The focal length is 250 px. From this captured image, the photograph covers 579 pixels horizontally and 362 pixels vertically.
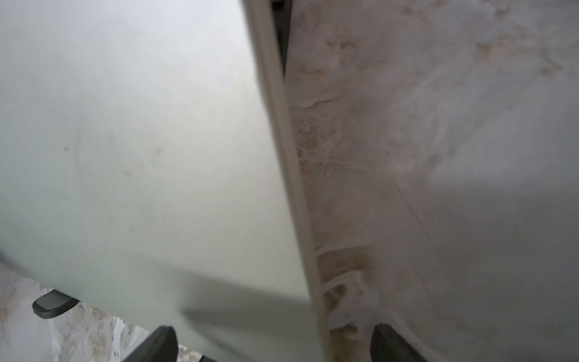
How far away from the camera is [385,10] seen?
13.5 centimetres

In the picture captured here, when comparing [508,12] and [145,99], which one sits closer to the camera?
[145,99]

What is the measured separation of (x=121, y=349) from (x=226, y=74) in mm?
208

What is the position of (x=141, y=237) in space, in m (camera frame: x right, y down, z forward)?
(-0.051, 0.018, 0.082)

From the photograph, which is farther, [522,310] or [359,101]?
[359,101]

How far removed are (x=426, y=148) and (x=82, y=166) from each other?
132 millimetres

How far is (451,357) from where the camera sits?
4.00 inches

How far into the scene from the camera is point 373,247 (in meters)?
0.12

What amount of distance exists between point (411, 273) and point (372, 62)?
0.10m

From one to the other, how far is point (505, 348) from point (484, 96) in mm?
94

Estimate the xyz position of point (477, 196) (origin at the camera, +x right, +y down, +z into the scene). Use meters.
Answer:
(0.077, 0.006, 0.108)

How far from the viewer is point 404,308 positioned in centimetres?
11.0

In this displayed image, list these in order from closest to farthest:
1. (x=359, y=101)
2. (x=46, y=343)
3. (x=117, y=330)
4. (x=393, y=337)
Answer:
(x=393, y=337)
(x=359, y=101)
(x=117, y=330)
(x=46, y=343)

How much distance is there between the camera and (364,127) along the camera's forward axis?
0.13 meters

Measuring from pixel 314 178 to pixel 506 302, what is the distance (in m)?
0.09

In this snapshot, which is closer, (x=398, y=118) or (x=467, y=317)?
(x=467, y=317)

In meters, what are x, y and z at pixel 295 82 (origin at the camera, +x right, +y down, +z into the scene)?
(0.003, -0.052, 0.148)

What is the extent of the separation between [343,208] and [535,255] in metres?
0.07

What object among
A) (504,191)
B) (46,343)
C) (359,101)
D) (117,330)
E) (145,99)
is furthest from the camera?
(46,343)

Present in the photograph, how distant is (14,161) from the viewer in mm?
86

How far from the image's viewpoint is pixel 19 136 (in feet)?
0.24

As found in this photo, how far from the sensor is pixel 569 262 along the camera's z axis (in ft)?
0.31

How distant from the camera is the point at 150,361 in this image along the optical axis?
0.07 meters
